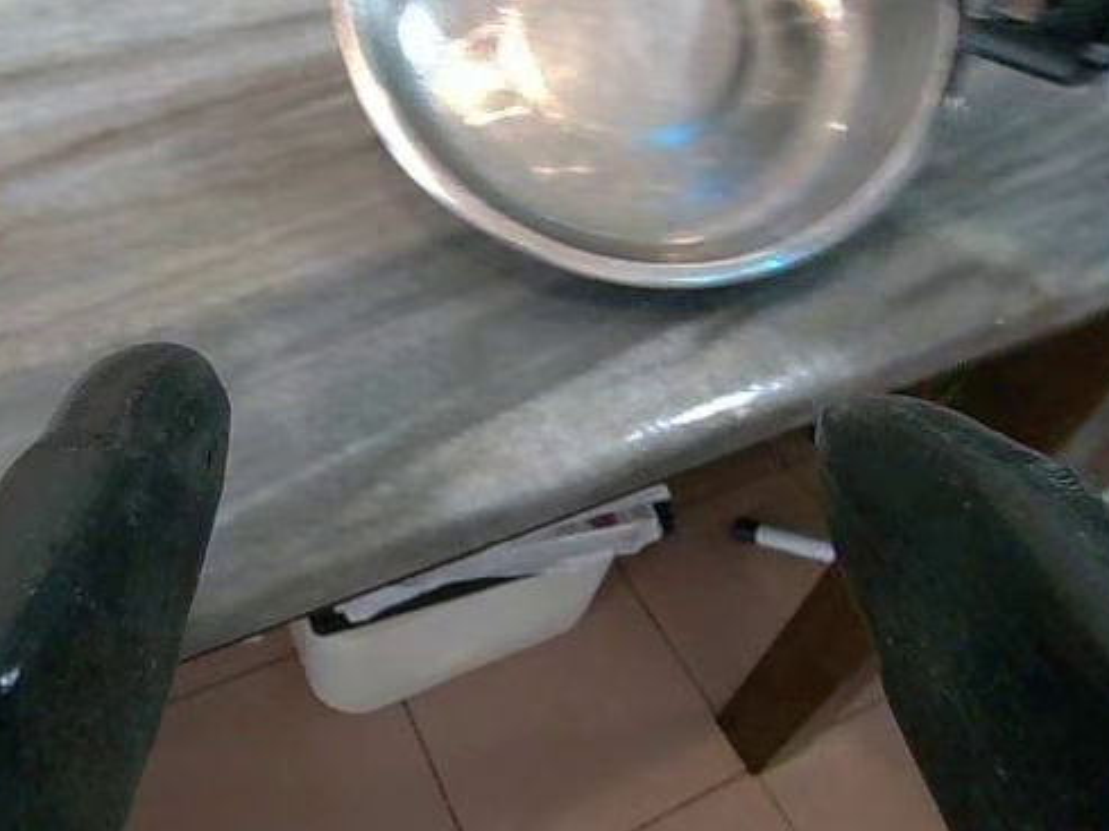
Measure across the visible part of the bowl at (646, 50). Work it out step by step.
Real size ≈ 14.9 cm
Opposite edges: (333, 2), (940, 96)
Size in pixels = √((940 − 333)² + (96 − 2)²) = 614 px
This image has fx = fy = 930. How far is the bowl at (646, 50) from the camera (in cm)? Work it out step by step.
Depth = focal length × real size ÷ size in pixels = 930 × 14.9 ÷ 614 = 22.6 cm
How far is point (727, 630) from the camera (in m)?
0.928
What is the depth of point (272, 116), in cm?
24.6
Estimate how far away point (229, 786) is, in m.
0.810
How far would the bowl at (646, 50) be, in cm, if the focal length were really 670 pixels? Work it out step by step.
Depth = focal length × real size ÷ size in pixels = 670 × 14.9 ÷ 614 = 16.3 cm
